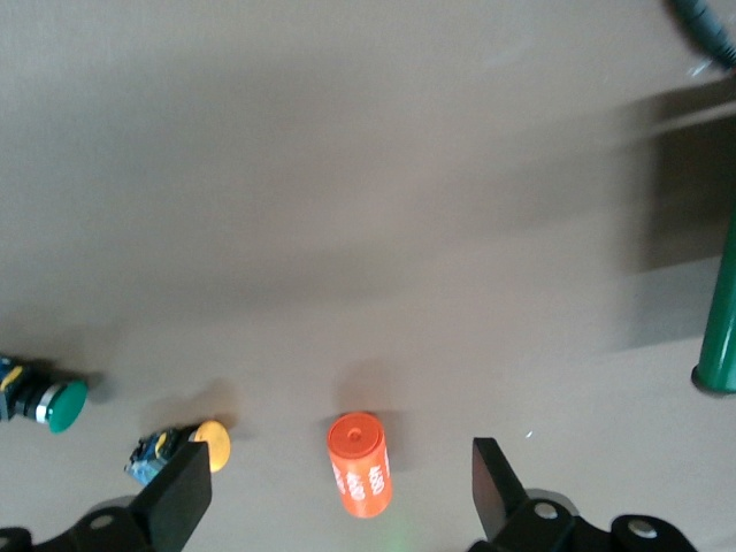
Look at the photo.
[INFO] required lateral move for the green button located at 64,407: Left.
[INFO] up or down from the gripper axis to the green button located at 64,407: Down.
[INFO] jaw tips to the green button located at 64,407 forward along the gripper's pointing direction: 15.4cm.
